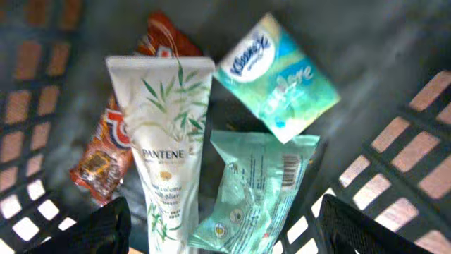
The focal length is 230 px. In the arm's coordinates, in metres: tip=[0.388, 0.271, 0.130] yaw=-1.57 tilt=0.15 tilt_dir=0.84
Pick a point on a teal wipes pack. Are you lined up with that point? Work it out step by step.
Teal wipes pack: at (266, 164)
Where the gripper would land: (238, 127)
Error right in the picture ≈ 0.022 m
Error up in the picture ≈ -0.015 m
Picture right, in the arm's axes = (cos(yaw), sin(yaw)) = (cos(-1.57), sin(-1.57)) = (0.001, -1.000)
Picture up, in the arm's axes = (-sin(yaw), cos(yaw)) = (1.000, 0.001)
Move = error right × picture right + error up × picture up = 0.022 × (0.001, -1.000) + (-0.015) × (1.000, 0.001) = (-0.015, -0.022) m
Goal = tip + move = (0.388, 0.271) + (-0.015, -0.022) = (0.373, 0.249) m
Length of the move = √((-0.015)² + (-0.022)²) = 0.027 m
Lined up (within 0.02 m)? 0.027 ≥ 0.02, so no
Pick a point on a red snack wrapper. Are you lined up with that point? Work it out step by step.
Red snack wrapper: at (97, 173)
Where the gripper would land: (238, 127)
Error right in the picture ≈ -0.120 m
Error up in the picture ≈ -0.043 m
Picture right, in the arm's axes = (cos(yaw), sin(yaw)) = (cos(-1.57), sin(-1.57)) = (0.001, -1.000)
Picture up, in the arm's axes = (-sin(yaw), cos(yaw)) = (1.000, 0.001)
Move = error right × picture right + error up × picture up = -0.120 × (0.001, -1.000) + (-0.043) × (1.000, 0.001) = (-0.043, 0.120) m
Goal = tip + move = (0.388, 0.271) + (-0.043, 0.120) = (0.345, 0.391) m
Length of the move = √((-0.043)² + 0.120²) = 0.127 m
Lined up (within 0.02 m)? 0.127 ≥ 0.02, so no
